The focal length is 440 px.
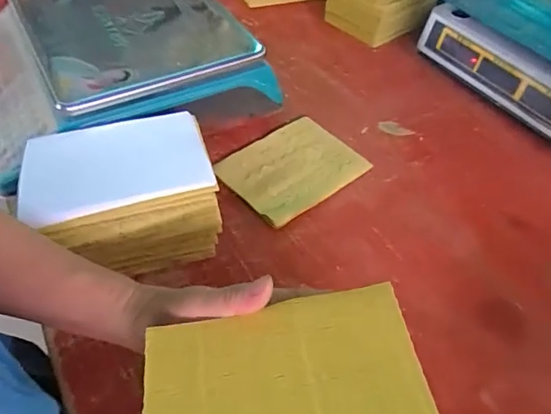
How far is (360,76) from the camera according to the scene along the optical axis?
67.7cm

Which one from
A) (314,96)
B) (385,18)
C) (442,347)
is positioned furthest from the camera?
(385,18)

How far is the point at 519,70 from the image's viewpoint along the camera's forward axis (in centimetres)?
56.1

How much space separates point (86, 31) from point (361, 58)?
38.8 cm

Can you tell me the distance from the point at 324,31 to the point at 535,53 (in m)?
0.354

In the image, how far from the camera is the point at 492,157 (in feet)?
1.779

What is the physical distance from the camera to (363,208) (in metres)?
0.504

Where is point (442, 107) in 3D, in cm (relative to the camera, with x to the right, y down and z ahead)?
(24.1, -14.5, 61.5)

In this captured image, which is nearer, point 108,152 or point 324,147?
point 108,152

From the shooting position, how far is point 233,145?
1.909ft

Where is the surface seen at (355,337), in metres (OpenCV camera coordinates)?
(0.052, 0.084, 0.280)

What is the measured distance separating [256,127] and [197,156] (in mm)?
142

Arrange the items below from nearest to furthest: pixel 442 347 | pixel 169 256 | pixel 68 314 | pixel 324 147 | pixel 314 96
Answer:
1. pixel 68 314
2. pixel 442 347
3. pixel 169 256
4. pixel 324 147
5. pixel 314 96

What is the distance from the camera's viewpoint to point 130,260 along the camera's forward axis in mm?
440

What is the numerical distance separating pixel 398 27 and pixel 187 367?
0.666m

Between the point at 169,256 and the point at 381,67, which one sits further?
the point at 381,67

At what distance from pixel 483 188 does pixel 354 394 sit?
351 millimetres

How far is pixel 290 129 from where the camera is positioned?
0.589 metres

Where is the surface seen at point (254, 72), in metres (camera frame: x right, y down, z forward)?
(-0.023, -0.159, 0.539)

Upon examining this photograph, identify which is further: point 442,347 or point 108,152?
point 108,152

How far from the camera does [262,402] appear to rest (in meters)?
0.257

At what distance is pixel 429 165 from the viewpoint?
54.0 centimetres

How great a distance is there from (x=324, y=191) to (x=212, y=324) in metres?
0.265
